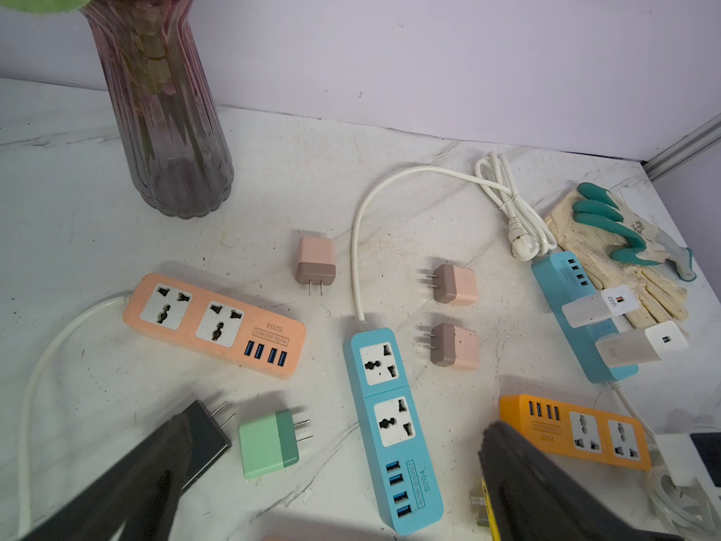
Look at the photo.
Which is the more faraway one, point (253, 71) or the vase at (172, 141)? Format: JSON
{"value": "point (253, 71)"}

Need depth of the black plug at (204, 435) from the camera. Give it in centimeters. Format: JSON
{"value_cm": 23.9}

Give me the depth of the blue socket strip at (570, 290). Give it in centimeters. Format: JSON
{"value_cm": 41.9}

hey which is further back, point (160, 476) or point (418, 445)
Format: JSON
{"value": "point (418, 445)"}

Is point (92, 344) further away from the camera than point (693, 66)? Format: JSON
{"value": false}

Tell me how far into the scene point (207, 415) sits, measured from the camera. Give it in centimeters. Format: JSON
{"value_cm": 24.6}

